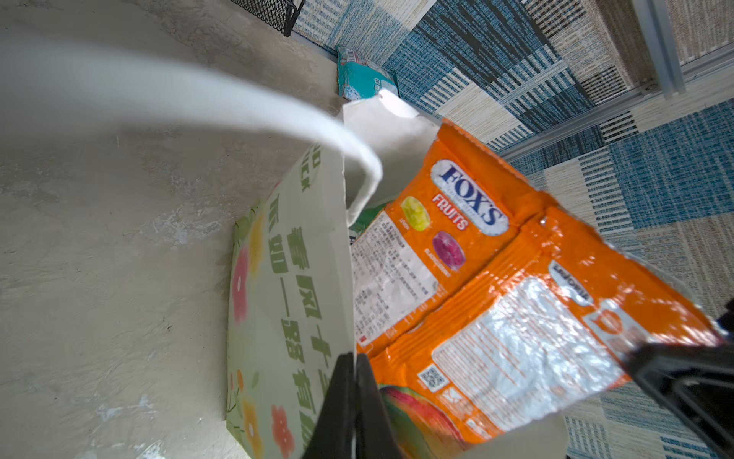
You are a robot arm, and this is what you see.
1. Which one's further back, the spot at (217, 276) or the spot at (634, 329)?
the spot at (217, 276)
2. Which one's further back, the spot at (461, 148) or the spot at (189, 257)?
the spot at (189, 257)
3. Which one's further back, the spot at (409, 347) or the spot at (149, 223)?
the spot at (149, 223)
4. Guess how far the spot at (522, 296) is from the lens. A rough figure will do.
~5 inches
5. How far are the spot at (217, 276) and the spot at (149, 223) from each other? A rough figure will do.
~3 inches
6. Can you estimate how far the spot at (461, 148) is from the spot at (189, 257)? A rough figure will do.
~12 inches
